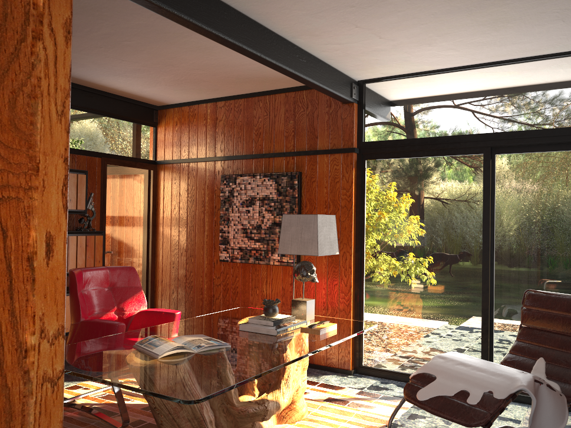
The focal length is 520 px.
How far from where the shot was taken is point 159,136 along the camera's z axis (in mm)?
5777

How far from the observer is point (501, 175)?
13.3ft

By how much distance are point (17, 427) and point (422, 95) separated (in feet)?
13.3

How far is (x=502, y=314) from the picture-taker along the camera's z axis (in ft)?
13.2

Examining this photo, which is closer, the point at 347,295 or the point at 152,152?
the point at 347,295

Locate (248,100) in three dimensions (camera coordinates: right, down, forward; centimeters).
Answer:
(-36, -112, 516)

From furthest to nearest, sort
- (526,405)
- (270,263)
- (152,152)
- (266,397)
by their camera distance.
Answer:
(152,152) > (270,263) > (526,405) > (266,397)

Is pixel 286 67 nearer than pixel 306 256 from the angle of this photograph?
Yes

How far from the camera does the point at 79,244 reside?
4.57 m

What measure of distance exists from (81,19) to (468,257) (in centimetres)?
326

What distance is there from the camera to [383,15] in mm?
3170

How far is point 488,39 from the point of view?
356 centimetres

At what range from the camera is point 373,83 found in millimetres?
4567

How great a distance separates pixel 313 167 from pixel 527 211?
1.81 m

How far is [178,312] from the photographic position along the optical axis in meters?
3.74

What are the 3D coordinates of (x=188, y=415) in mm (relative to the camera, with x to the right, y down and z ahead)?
(-473, 989, 2554)

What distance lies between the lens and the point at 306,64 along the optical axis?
12.6 ft

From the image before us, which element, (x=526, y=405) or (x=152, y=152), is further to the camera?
(x=152, y=152)

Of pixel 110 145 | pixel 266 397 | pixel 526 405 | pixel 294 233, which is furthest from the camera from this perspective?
pixel 110 145

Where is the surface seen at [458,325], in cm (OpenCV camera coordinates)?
(137, 89, 414)

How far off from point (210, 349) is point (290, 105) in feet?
9.23

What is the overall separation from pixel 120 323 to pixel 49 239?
2.59 m

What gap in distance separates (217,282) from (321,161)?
1656mm
